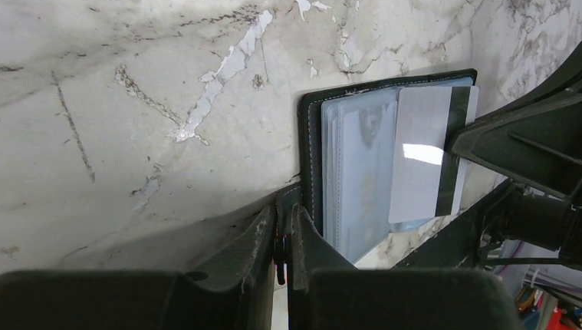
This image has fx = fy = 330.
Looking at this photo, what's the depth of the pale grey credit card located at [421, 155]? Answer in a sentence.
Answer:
I'd estimate 20.1 centimeters.
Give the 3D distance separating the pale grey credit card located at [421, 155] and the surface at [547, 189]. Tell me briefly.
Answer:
roughly 8.0 centimeters
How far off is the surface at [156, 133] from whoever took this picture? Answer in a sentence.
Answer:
The surface at [156, 133] sits about 11.1 centimeters away.
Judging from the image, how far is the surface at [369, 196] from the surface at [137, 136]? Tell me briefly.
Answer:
approx 12.6 centimeters
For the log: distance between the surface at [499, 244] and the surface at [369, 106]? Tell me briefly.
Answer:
Best guess: 36.3 centimeters.
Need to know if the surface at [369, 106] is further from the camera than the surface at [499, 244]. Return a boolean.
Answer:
false
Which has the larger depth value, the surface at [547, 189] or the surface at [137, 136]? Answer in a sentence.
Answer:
The farther one is the surface at [547, 189].
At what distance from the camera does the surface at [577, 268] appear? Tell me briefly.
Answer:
About 34.7 centimeters from the camera.
